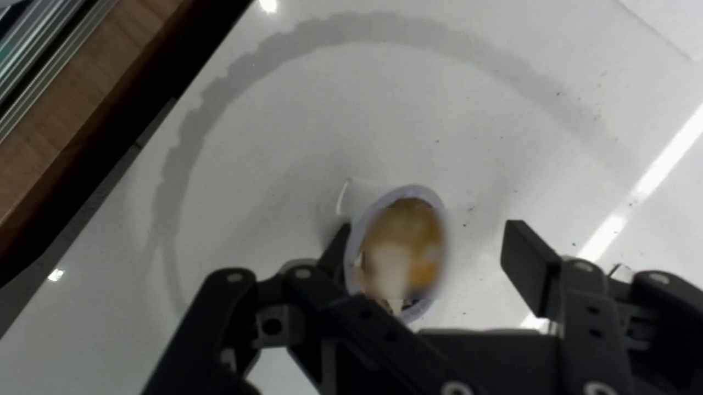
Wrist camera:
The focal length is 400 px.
(1) The surface at (506,367) or the surface at (481,193), farther from camera?
(A) the surface at (506,367) (B) the surface at (481,193)
Solution: B
(2) What's the distance from my viewpoint to the surface at (275,82)?
(A) 186 mm (B) 367 mm (C) 94 mm (D) 48 mm
Solution: A
(3) The surface at (575,245) — depth?
(A) 184 mm (B) 92 mm
Solution: A
(4) Please tell me the depth of the surface at (275,199) as seen from the camera.
(A) 336 mm (B) 600 mm (C) 188 mm
Solution: C
